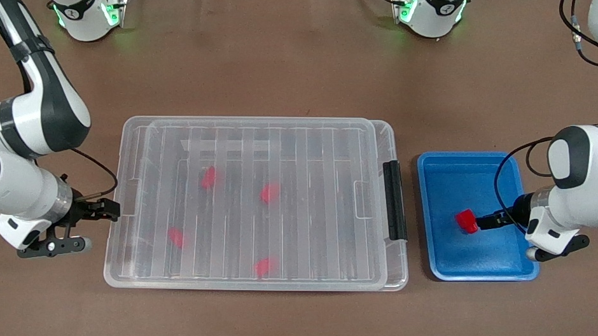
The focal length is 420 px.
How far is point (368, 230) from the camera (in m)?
0.889
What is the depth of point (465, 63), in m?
1.254
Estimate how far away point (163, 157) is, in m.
0.955
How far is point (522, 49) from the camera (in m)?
1.271
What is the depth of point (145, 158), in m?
0.960
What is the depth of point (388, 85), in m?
1.232
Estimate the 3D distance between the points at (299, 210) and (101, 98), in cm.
70.4
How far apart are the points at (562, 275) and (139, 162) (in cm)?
106.0
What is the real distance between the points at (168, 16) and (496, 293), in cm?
121.0
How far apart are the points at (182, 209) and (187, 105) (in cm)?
40.5
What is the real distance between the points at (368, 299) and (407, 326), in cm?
10.6
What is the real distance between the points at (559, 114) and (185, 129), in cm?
104.9
